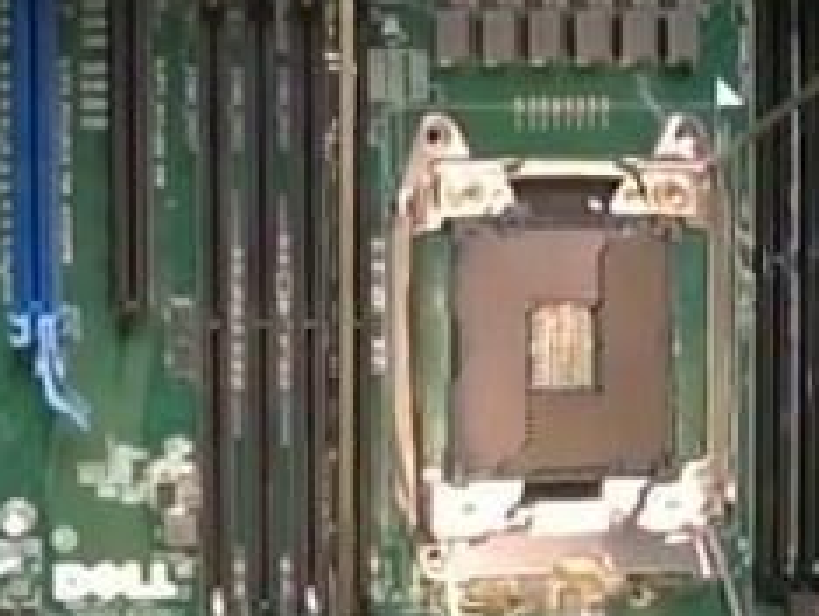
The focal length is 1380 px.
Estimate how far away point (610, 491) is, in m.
0.308
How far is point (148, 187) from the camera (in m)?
0.302
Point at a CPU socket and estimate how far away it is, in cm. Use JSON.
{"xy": [561, 428], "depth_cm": 30.7}
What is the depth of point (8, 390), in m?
0.302
